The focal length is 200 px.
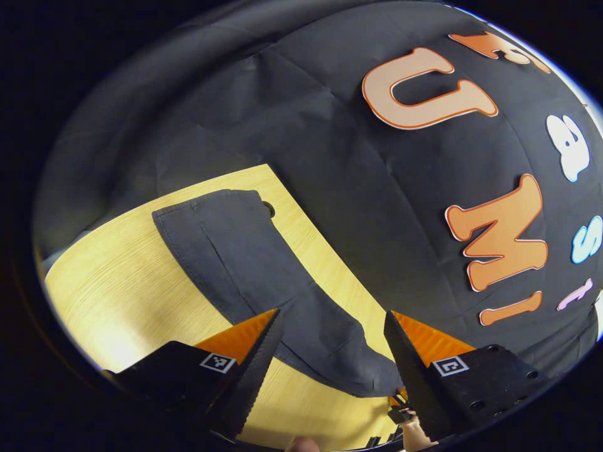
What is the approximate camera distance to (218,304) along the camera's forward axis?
1.097ft

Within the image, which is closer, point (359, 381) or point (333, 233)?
point (359, 381)

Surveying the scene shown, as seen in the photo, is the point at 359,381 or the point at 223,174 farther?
the point at 223,174

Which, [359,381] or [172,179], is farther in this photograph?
[172,179]

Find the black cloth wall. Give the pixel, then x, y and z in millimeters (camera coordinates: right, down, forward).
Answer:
(374, 208), at (218, -63, 572)

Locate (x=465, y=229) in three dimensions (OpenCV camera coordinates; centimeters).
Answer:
(44.9, 0.7, 42.2)

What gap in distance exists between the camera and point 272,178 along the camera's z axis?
0.700 m

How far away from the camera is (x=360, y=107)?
1.467 feet

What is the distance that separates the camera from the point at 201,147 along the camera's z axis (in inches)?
25.90

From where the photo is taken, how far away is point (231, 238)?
0.422 m

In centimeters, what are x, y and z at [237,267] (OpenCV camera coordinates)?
(-13.6, 9.6, 39.6)

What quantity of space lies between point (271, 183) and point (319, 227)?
0.822ft

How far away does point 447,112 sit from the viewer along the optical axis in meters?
0.292

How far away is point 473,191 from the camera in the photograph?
0.362 metres

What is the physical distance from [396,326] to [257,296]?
0.346 metres

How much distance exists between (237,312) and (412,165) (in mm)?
563

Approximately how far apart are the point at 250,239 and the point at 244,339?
382 millimetres

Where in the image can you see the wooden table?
[122, 270]

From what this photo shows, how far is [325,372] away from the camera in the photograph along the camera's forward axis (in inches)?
14.37
